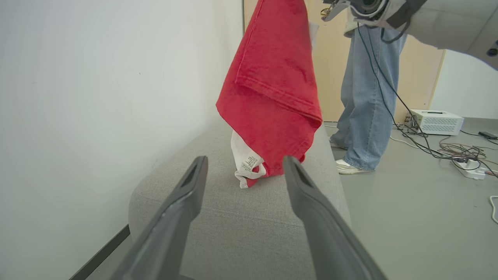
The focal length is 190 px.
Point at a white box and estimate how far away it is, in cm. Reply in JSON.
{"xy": [435, 121], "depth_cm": 168.8}
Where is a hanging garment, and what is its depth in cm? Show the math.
Pixel: (272, 89)
Endpoints: (218, 99), (316, 85)
Apparent size = √((316 - 218)² + (99 - 85)²) = 99 px
Actual size ≈ 19.3 cm
Distance from the camera = focal length × actual size / apparent size = 190 × 19.3 / 99 = 37.0 cm
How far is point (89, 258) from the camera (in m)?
0.67
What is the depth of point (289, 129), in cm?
36.0
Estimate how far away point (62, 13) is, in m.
0.51
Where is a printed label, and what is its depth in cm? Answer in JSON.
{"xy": [246, 161], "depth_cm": 41.6}
